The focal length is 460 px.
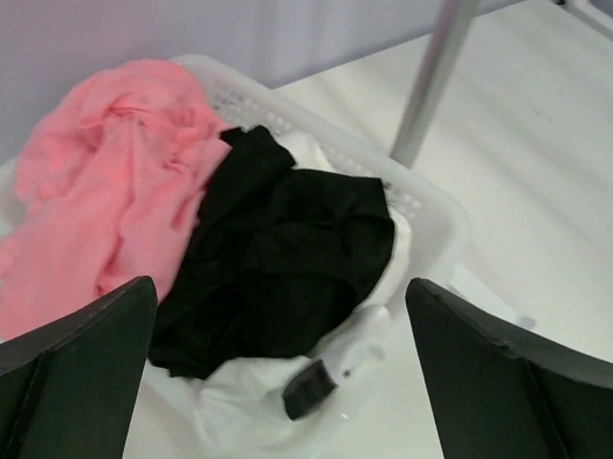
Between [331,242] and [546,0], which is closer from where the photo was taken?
[331,242]

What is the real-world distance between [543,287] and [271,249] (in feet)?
1.054

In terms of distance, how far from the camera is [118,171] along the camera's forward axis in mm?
314

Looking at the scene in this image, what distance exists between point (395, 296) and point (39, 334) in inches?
11.35

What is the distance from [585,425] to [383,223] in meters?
0.270

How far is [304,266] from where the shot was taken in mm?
276

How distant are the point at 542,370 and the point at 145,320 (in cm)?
10.6

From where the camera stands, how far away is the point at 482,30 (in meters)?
0.707

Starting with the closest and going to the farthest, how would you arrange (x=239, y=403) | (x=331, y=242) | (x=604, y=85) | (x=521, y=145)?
(x=239, y=403) → (x=331, y=242) → (x=521, y=145) → (x=604, y=85)

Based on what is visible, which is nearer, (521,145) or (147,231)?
(147,231)

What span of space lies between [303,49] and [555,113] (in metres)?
0.343

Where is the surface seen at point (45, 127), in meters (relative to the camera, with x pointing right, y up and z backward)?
(-0.217, 0.085, -0.369)

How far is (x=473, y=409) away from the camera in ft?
0.333

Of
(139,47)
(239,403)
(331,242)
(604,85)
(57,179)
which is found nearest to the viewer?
(239,403)

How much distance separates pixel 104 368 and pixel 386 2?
62.2 centimetres

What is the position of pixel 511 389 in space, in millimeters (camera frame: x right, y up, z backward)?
(38, -30, -84)

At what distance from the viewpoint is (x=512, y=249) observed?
48.9cm

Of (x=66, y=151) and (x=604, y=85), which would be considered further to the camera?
(x=604, y=85)

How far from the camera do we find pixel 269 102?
444mm

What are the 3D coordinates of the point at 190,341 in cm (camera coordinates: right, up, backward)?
(-7.6, -7.3, -29.2)

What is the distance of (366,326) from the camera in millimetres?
294

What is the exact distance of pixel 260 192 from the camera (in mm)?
300

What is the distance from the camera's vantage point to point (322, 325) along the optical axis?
0.288 metres
